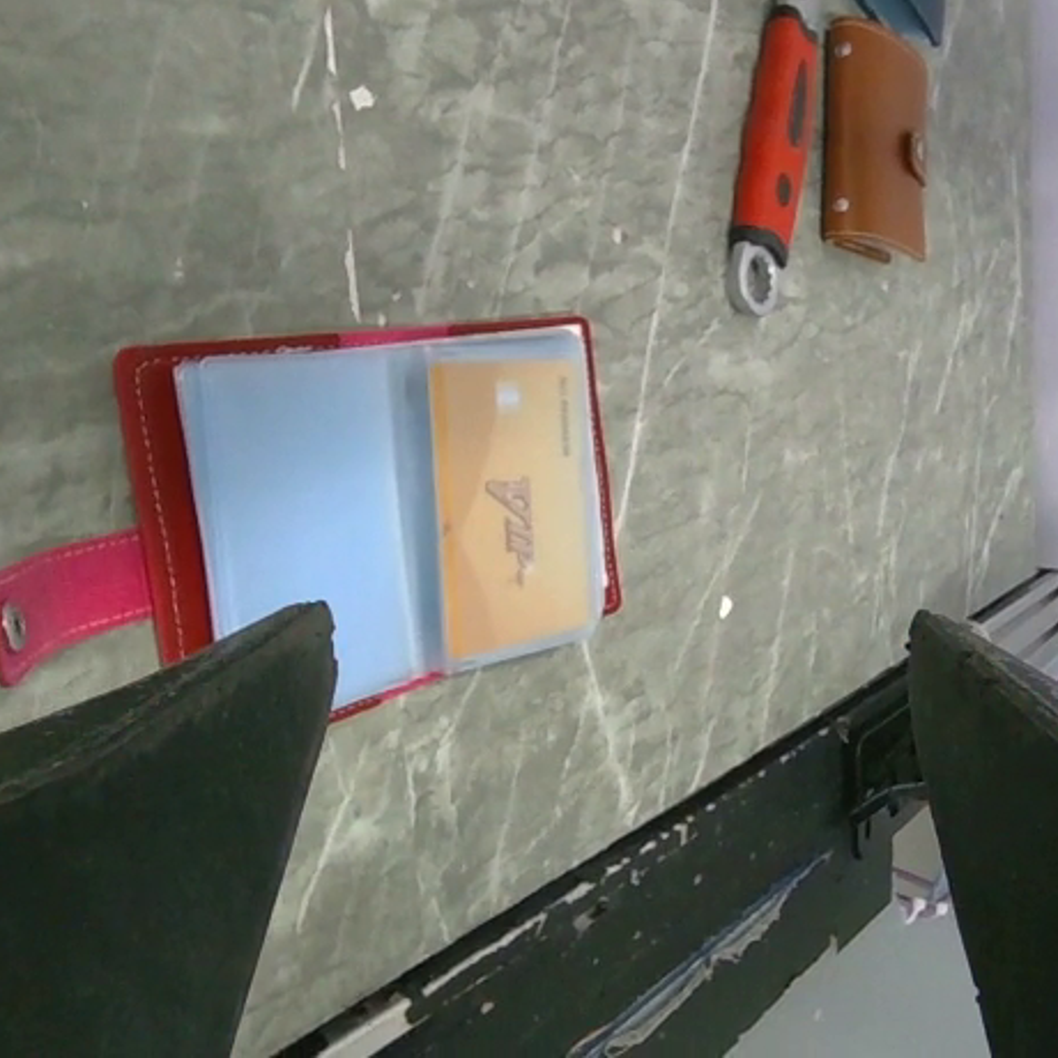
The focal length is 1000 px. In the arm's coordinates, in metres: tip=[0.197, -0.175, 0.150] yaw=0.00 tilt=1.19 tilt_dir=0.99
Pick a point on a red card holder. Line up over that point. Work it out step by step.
Red card holder: pixel (113, 580)
Spot straight below the gripper: (168, 583)
Error right in the picture ≈ -0.010 m
Error up in the picture ≈ 0.001 m
Picture right, in the arm's axes = (cos(yaw), sin(yaw)) = (cos(0.00), sin(0.00)) = (1.000, 0.000)
Picture up, in the arm's axes = (-sin(yaw), cos(yaw)) = (0.000, 1.000)
Move = error right × picture right + error up × picture up = -0.010 × (1.000, 0.000) + 0.001 × (0.000, 1.000) = (-0.010, 0.001) m
Goal = tip + move = (0.197, -0.175) + (-0.010, 0.001) = (0.187, -0.174) m
Distance to move = √((-0.010)² + 0.001²) = 0.010 m
Lined up to begin with (within 0.02 m)? 0.010 < 0.02, so yes
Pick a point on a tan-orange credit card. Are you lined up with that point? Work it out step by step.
Tan-orange credit card: pixel (507, 415)
Spot straight below the gripper: (168, 583)
Error right in the picture ≈ 0.094 m
Error up in the picture ≈ 0.046 m
Picture right, in the arm's axes = (cos(yaw), sin(yaw)) = (cos(0.00), sin(0.00)) = (1.000, 0.000)
Picture up, in the arm's axes = (-sin(yaw), cos(yaw)) = (0.000, 1.000)
Move = error right × picture right + error up × picture up = 0.094 × (1.000, 0.000) + 0.046 × (0.000, 1.000) = (0.094, 0.046) m
Goal = tip + move = (0.197, -0.175) + (0.094, 0.046) = (0.291, -0.129) m
Distance to move = √(0.094² + 0.046²) = 0.105 m
Lined up (within 0.02 m)? 0.105 ≥ 0.02, so no
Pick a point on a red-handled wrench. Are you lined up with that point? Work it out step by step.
Red-handled wrench: pixel (778, 127)
Spot straight below the gripper: (168, 583)
Error right in the picture ≈ 0.247 m
Error up in the picture ≈ 0.180 m
Picture right, in the arm's axes = (cos(yaw), sin(yaw)) = (cos(0.00), sin(0.00)) = (1.000, 0.000)
Picture up, in the arm's axes = (-sin(yaw), cos(yaw)) = (0.000, 1.000)
Move = error right × picture right + error up × picture up = 0.247 × (1.000, 0.000) + 0.180 × (0.000, 1.000) = (0.247, 0.180) m
Goal = tip + move = (0.197, -0.175) + (0.247, 0.180) = (0.444, 0.005) m
Distance to move = √(0.247² + 0.180²) = 0.306 m
Lined up (within 0.02 m)? 0.306 ≥ 0.02, so no
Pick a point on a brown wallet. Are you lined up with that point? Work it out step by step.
Brown wallet: pixel (879, 79)
Spot straight below the gripper: (168, 583)
Error right in the picture ≈ 0.330 m
Error up in the picture ≈ 0.228 m
Picture right, in the arm's axes = (cos(yaw), sin(yaw)) = (cos(0.00), sin(0.00)) = (1.000, 0.000)
Picture up, in the arm's axes = (-sin(yaw), cos(yaw)) = (0.000, 1.000)
Move = error right × picture right + error up × picture up = 0.330 × (1.000, 0.000) + 0.228 × (0.000, 1.000) = (0.330, 0.228) m
Goal = tip + move = (0.197, -0.175) + (0.330, 0.228) = (0.527, 0.053) m
Distance to move = √(0.330² + 0.228²) = 0.401 m
Lined up (within 0.02 m)? 0.401 ≥ 0.02, so no
